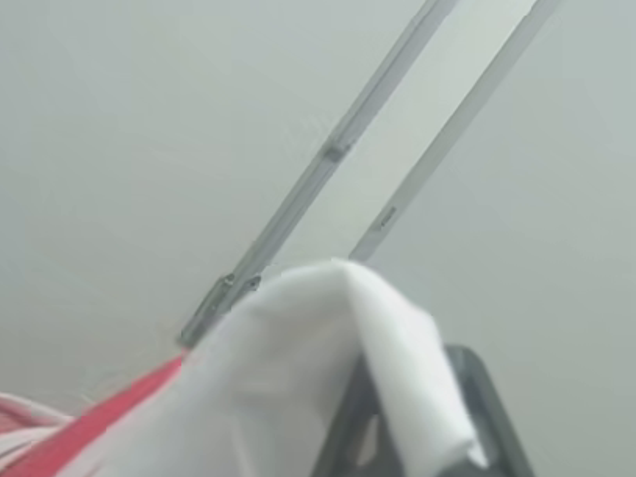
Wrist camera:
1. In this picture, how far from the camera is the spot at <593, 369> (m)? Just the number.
0.805
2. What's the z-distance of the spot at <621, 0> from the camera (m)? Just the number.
0.821
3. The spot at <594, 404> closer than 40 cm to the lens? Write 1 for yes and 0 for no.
0
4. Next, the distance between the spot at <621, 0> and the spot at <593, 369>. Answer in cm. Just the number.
40.4
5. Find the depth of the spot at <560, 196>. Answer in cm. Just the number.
83.8
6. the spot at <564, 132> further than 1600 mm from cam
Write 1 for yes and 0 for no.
0
